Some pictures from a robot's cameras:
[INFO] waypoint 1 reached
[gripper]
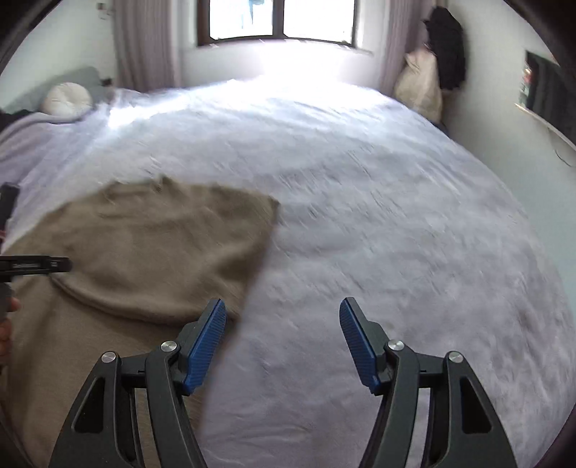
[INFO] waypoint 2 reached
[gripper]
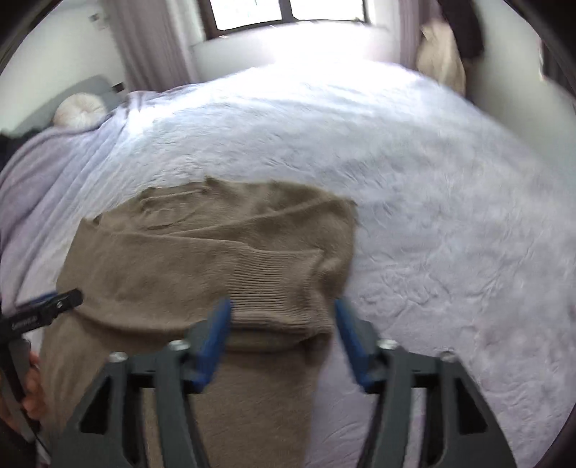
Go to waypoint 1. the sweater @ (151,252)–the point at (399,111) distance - 0.96 m
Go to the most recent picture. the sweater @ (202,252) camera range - 0.21 m
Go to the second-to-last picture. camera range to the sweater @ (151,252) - 0.21 m
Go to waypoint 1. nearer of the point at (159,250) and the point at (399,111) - the point at (159,250)
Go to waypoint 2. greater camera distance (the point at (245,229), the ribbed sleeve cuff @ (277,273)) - the point at (245,229)
